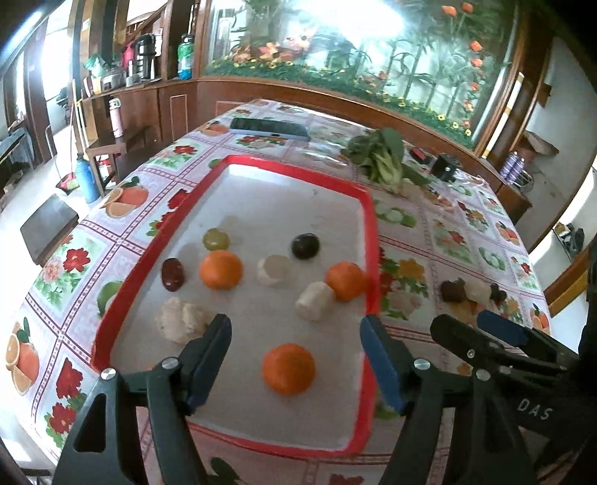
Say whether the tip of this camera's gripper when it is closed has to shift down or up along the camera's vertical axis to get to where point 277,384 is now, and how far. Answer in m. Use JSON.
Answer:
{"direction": "down", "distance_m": 0.046}

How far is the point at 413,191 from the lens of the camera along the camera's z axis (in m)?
0.377

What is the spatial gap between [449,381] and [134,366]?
0.200 metres

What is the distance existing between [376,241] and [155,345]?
223mm

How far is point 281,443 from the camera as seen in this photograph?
12.4cm

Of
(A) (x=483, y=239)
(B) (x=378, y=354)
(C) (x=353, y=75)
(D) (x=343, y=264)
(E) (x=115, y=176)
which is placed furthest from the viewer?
(E) (x=115, y=176)

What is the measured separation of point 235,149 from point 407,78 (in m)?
1.224

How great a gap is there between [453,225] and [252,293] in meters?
0.369

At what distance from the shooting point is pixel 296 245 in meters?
0.218

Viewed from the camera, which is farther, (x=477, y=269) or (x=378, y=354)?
(x=477, y=269)

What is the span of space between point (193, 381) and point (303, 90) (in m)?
1.296

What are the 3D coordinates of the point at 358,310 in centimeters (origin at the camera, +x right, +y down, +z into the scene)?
(5.9, 4.9, 20.3)

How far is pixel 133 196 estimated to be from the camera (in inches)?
9.17

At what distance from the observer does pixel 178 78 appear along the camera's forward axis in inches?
37.00

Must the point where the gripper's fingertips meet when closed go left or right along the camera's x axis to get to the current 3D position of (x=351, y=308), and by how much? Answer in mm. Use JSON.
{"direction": "right", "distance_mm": 53}

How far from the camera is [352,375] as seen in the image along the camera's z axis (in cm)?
16.5

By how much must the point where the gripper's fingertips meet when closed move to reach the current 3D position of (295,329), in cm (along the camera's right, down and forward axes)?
(0.1, 2.5, 5.2)

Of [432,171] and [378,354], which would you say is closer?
[378,354]

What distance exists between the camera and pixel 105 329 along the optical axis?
0.124 metres

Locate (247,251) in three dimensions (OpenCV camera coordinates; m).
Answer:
(-0.046, -0.006, 0.223)

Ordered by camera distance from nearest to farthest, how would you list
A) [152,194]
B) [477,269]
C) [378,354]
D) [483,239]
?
[378,354] → [152,194] → [477,269] → [483,239]

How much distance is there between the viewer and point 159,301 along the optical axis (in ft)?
0.561

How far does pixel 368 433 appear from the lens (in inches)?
4.39

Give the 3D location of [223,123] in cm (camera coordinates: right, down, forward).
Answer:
(-15.0, -28.0, 40.6)

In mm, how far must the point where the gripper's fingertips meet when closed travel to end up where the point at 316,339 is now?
62

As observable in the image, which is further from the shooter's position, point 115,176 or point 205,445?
point 115,176

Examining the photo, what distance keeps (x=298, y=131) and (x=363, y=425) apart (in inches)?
19.24
